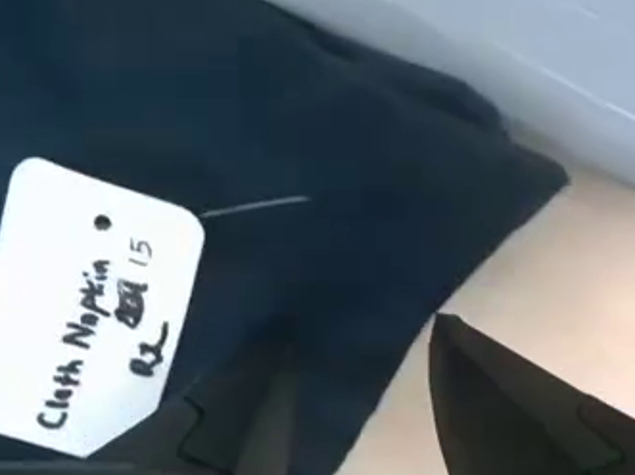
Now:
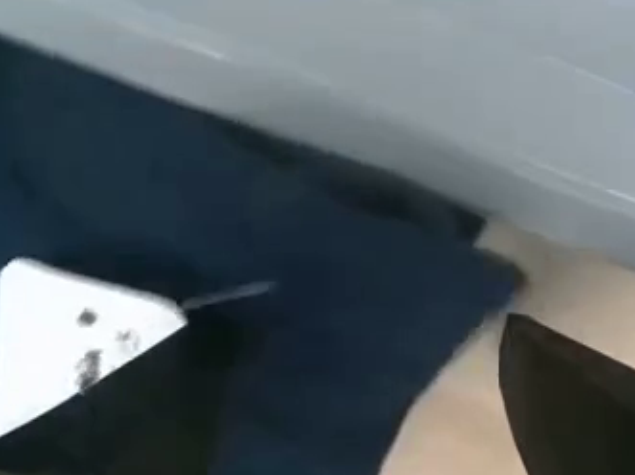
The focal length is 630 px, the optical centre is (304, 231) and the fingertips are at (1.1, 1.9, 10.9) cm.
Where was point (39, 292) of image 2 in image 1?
[52, 193]
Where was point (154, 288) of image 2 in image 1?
[176, 199]
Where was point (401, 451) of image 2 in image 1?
[397, 387]
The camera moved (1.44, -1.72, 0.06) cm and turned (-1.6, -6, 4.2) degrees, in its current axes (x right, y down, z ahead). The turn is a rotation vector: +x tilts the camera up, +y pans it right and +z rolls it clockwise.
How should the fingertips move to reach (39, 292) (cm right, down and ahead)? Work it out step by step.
Same point in image 1: (52, 193)
Lens distortion: small
Corrected for the turn = (52, 193) rotated by (1.6, 6, -4.2) degrees = (123, 193)
Shift in y = 193 - 292 = -99 px
Pixels from centre = 193 - 231 = -38 px
Depth = (focal length × move down - pixels from centre × move ahead) / shift = (630 × (-1.72) - (-38) × 0.06) / (-99) = (-1083.6 - (-2.28)) / (-99) = -1081.32 / (-99) = 10.9 cm
Right of the camera = (x - centre x) × depth / focal length = (39 - 304) × 10.9 / 630 = -4.6 cm
Down from the camera = (y - centre y) × depth / focal length = (292 - 231) × 10.9 / 630 = 1.1 cm
From the fingertips = (right, down, depth) - fingertips = (-4.6, 1.1, 10.9) - (1.1, 1.9, 10.9) = (-5.7, -0.8, 0.0) cm
Between the fingers? no
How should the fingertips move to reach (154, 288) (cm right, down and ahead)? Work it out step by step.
Same point in image 1: (176, 199)
Lens distortion: small
Corrected for the turn = (176, 199) rotated by (1.6, 6, -4.2) degrees = (241, 189)
Shift in y = 189 - 288 = -99 px
Pixels from centre = 189 - 231 = -42 px
Depth = (focal length × move down - pixels from centre × move ahead) / shift = (630 × (-1.72) - (-42) × 0.06) / (-99) = (-1083.6 - (-2.52)) / (-99) = -1081.08 / (-99) = 10.9 cm
Right of the camera = (x - centre x) × depth / focal length = (154 - 304) × 10.9 / 630 = -2.6 cm
Down from the camera = (y - centre y) × depth / focal length = (288 - 231) × 10.9 / 630 = 1.0 cm
From the fingertips = (right, down, depth) - fingertips = (-2.6, 1.0, 10.9) - (1.1, 1.9, 10.9) = (-3.7, -0.9, 0.0) cm
Between the fingers? maybe
